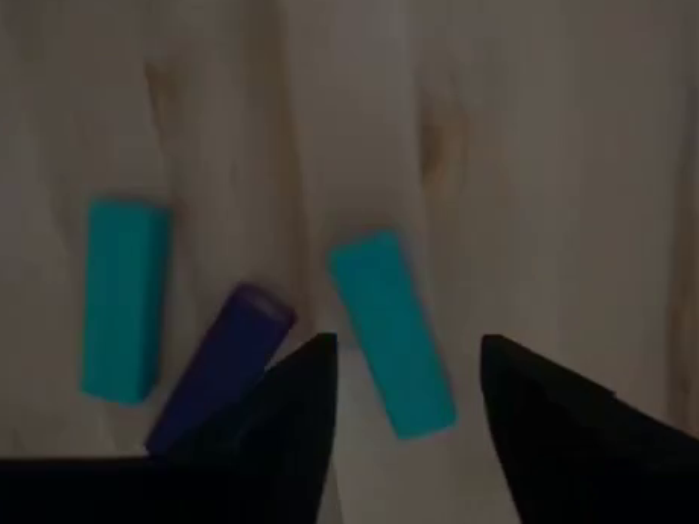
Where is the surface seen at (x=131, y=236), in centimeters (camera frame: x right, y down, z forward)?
(-7.5, -0.9, 17.2)

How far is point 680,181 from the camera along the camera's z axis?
0.537 feet

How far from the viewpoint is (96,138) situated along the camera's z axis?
7.06 inches

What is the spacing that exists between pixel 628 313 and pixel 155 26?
0.636ft

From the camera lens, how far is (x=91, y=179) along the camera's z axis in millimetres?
183

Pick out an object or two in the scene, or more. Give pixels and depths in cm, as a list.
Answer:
- cyan block [392,331]: 17.1 cm
- purple block [224,363]: 18.2 cm

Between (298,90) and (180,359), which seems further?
(180,359)

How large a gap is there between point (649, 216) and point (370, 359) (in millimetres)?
109

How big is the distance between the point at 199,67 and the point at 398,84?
2.68 inches

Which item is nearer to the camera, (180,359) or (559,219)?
(559,219)

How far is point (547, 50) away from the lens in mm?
158

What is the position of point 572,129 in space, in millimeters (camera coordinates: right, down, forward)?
(75, -44, 163)

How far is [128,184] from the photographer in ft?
0.597

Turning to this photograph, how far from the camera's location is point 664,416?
183 millimetres

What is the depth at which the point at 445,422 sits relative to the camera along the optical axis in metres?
0.179

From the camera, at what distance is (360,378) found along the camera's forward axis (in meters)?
0.191

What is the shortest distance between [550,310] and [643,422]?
120mm
